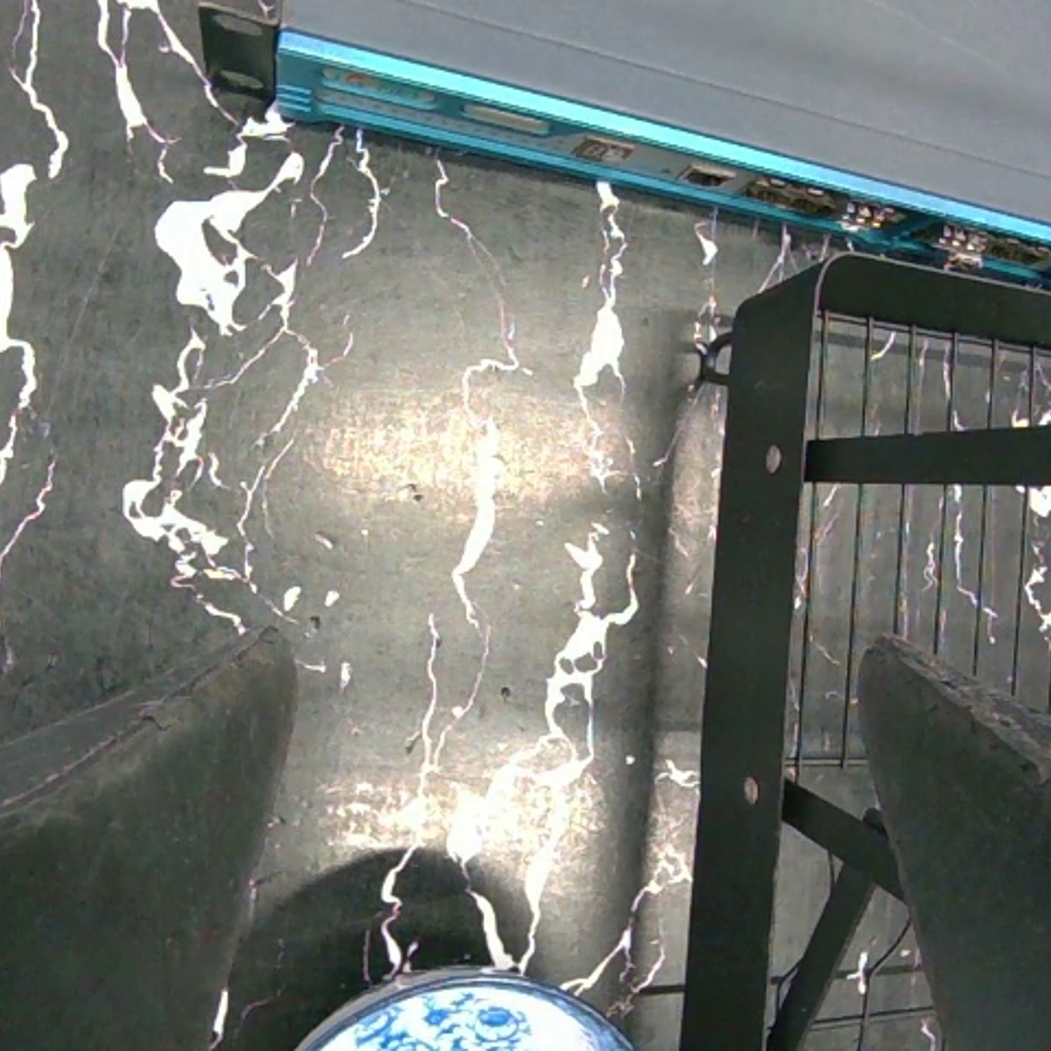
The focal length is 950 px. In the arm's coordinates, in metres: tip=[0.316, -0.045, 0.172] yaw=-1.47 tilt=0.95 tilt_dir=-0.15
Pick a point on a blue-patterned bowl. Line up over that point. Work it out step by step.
Blue-patterned bowl: pixel (460, 1008)
Spot straight below the gripper: (420, 603)
Error right in the image ≈ 0.010 m
Error up in the image ≈ -0.122 m
Image right, in the arm's axes = (cos(yaw), sin(yaw)) = (cos(-1.47), sin(-1.47)) = (0.101, -0.995)
Image up, in the arm's axes = (-sin(yaw), cos(yaw)) = (0.995, 0.101)
Move = error right * image right + error up * image up = 0.010 * (0.101, -0.995) + (-0.122) * (0.995, 0.101) = (-0.120, -0.022) m
Goal = tip + move = (0.316, -0.045) + (-0.120, -0.022) = (0.196, -0.067) m
Length of the move = sqrt((-0.120)^2 + (-0.022)^2) = 0.122 m
Lined up already (within 0.02 m)? 0.122 >= 0.02, so no
